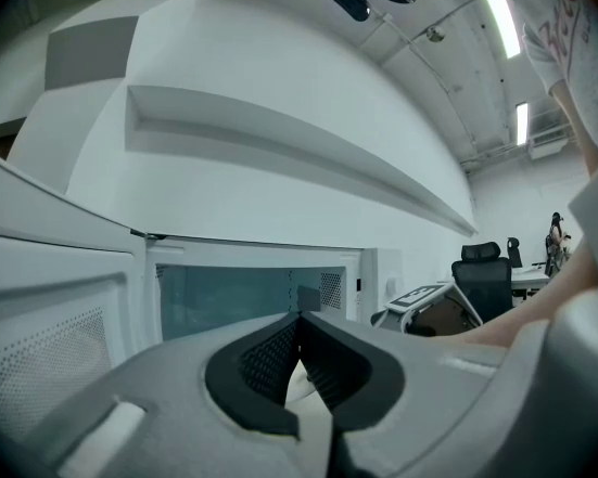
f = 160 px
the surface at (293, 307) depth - 447 mm
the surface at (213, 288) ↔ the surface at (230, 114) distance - 574 mm
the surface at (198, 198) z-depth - 474 mm
